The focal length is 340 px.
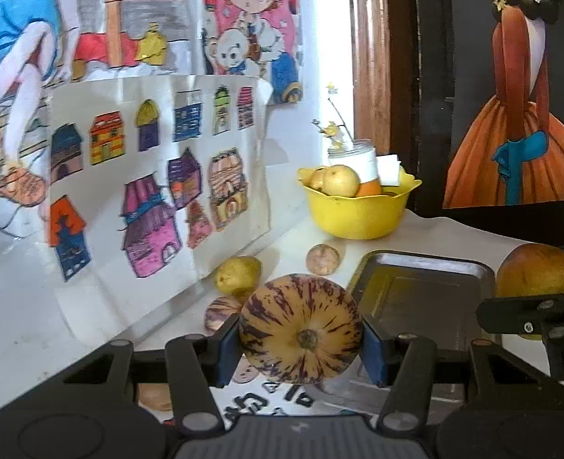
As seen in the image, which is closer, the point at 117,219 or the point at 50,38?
the point at 50,38

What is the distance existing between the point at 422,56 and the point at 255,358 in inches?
33.63

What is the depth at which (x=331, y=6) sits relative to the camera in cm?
57.8

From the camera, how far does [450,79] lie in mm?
756

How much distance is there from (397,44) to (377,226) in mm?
397

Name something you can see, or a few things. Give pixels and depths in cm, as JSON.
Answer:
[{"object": "purple-streaked striped melon", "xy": [301, 329], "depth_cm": 12.5}, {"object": "pear", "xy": [537, 272], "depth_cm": 13.2}, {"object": "orange dress", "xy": [523, 104], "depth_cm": 79.3}]

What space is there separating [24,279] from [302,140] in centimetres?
52.4

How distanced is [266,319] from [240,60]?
17.02 inches

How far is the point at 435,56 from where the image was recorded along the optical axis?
2.393 ft

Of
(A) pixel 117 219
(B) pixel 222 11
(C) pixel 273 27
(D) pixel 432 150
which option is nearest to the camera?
(A) pixel 117 219

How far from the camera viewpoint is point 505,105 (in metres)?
0.793

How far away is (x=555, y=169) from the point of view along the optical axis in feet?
2.926

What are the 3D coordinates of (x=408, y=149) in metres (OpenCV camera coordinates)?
(0.315, -0.203, 0.799)

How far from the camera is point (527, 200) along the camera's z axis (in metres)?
0.928

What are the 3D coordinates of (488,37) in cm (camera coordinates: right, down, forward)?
(56.1, -54.0, 70.7)

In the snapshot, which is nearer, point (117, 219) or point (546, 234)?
point (117, 219)

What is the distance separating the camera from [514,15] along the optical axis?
676 millimetres

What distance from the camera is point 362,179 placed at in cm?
54.5
